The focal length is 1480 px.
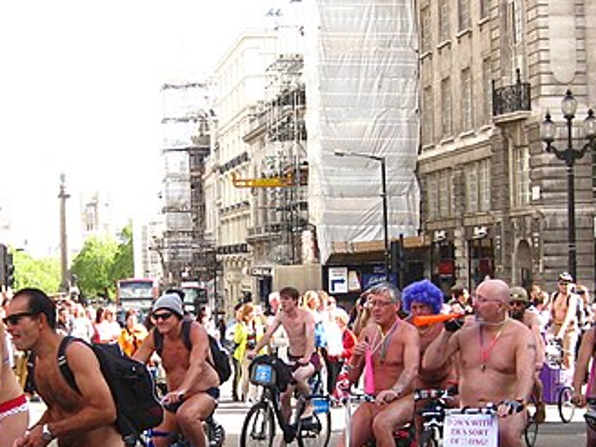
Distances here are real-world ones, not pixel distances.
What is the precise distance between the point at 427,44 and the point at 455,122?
5177 mm

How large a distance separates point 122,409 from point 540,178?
4016 cm

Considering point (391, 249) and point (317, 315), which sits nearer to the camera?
point (317, 315)

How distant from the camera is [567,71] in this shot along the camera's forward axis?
47000 mm

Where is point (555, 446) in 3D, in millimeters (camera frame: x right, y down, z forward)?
(3065, 2664, 17876)

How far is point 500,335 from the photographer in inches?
386

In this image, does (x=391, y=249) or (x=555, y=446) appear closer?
(x=555, y=446)

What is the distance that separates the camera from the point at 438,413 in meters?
10.2

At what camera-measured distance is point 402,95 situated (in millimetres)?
60890

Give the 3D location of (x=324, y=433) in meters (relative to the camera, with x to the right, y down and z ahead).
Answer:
(0.34, 2.67, 18.83)

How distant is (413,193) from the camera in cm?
6095

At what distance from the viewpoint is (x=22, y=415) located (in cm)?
912

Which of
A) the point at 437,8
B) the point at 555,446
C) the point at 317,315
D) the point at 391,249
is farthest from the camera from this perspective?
the point at 437,8

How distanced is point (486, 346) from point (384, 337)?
105 centimetres

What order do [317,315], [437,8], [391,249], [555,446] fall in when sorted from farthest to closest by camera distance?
[437,8], [391,249], [317,315], [555,446]

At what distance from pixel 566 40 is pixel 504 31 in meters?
3.56

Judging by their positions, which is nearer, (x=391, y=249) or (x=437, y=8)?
(x=391, y=249)

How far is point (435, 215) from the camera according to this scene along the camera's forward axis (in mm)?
58549

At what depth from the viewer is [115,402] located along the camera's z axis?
279 inches

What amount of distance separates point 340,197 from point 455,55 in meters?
8.46

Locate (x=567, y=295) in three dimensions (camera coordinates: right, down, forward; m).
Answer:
(4.51, 1.22, 25.27)

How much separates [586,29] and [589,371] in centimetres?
3714

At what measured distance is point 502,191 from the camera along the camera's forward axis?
50355mm
